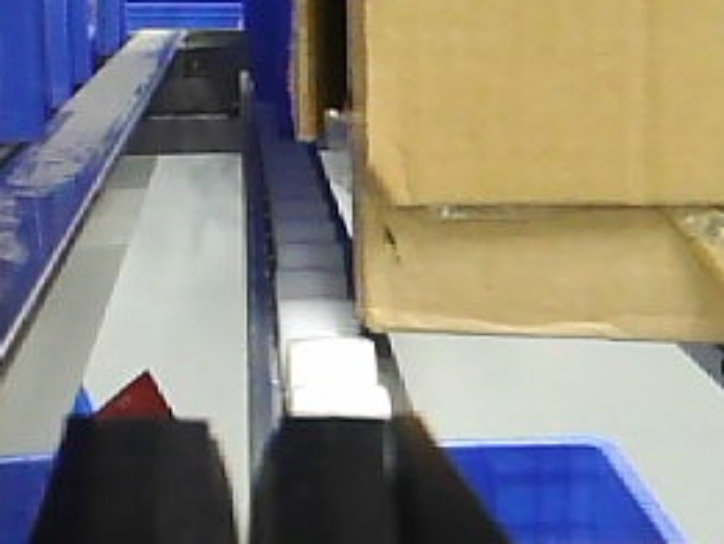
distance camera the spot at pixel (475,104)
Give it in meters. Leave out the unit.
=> 0.341
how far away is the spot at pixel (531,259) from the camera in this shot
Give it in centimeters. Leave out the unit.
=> 36.1
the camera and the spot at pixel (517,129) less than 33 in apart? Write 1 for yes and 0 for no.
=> 1
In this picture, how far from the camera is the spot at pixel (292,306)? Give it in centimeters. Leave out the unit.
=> 40.0
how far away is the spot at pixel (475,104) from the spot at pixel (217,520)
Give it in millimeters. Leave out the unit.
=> 251
